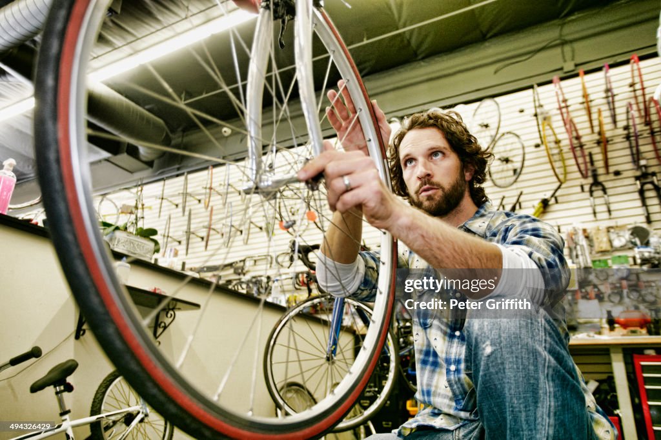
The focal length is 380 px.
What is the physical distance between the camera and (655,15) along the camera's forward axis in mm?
3936

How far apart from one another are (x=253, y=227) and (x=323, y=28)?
4795 millimetres

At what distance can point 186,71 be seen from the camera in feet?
17.0

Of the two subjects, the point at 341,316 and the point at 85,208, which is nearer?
the point at 85,208

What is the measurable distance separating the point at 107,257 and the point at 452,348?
0.95 meters

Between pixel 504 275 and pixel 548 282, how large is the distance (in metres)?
0.17

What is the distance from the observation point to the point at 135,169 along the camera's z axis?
6.83 metres

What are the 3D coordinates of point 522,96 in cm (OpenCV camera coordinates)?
(231, -148, 456)

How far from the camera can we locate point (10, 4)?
354cm

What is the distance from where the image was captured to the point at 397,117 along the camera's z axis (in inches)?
196

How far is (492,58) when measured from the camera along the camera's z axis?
458cm

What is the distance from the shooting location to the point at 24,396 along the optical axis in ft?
6.05

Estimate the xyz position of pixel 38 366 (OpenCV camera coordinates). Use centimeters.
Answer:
(-147, 74, 191)

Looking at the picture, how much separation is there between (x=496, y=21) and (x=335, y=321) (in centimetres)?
426

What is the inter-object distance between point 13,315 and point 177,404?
1.90m

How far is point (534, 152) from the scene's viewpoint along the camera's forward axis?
4.36 meters

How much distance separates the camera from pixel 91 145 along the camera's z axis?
20.5 feet

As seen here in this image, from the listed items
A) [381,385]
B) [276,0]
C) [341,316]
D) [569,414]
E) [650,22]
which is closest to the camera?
[569,414]

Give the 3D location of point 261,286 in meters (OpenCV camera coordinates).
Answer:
(-0.83, 0.81, 4.61)

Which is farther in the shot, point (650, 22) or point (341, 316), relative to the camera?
point (650, 22)

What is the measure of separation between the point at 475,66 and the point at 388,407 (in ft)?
13.0

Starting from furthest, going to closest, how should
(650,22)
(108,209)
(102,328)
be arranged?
(108,209), (650,22), (102,328)

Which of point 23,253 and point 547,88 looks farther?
point 547,88
